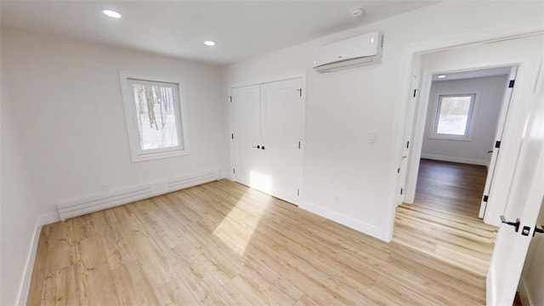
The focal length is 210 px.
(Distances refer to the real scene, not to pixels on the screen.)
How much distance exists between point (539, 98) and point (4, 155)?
4.20 meters

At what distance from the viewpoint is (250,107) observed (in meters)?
3.84

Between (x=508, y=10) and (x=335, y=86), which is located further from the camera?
(x=335, y=86)

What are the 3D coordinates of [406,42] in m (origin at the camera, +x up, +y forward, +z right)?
(1.07, 2.02, 1.30)

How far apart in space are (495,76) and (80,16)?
28.6 ft

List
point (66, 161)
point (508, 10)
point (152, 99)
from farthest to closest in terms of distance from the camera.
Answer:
point (152, 99)
point (66, 161)
point (508, 10)

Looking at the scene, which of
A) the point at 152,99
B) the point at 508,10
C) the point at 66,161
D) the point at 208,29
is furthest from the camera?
the point at 152,99

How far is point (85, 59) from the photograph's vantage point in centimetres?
282

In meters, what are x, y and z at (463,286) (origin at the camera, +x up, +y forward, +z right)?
(-1.15, 1.79, 1.65)

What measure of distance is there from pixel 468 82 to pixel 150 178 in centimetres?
848

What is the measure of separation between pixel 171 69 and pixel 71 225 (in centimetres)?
271

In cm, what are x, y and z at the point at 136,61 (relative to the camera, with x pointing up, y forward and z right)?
(143, 326, -212)

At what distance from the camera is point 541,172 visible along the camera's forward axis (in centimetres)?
104

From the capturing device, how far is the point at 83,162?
9.75 feet

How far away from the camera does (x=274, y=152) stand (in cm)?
359

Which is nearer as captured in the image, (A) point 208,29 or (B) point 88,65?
(A) point 208,29

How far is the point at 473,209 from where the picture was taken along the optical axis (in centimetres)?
323

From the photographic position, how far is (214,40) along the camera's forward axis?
271 cm

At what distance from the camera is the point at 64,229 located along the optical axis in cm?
264

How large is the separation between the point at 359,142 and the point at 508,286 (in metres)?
1.60

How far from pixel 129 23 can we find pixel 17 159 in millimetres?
1937

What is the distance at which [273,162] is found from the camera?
144 inches
